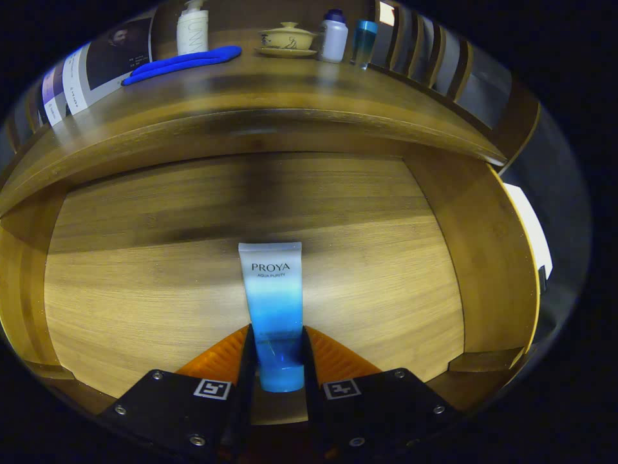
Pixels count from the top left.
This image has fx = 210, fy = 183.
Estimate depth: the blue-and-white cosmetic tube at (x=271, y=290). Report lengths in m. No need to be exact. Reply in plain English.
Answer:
In this image, the depth of the blue-and-white cosmetic tube at (x=271, y=290) is roughly 0.13 m.
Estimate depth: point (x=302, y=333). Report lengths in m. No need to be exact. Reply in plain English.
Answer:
In this image, the depth of point (x=302, y=333) is roughly 0.13 m.
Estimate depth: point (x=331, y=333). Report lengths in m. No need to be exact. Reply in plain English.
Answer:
In this image, the depth of point (x=331, y=333) is roughly 0.14 m.
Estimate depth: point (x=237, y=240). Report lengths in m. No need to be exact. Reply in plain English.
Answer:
In this image, the depth of point (x=237, y=240) is roughly 0.17 m.
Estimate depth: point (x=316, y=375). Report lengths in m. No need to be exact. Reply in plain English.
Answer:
In this image, the depth of point (x=316, y=375) is roughly 0.08 m.
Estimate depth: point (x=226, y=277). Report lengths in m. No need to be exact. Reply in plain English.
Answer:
In this image, the depth of point (x=226, y=277) is roughly 0.15 m.
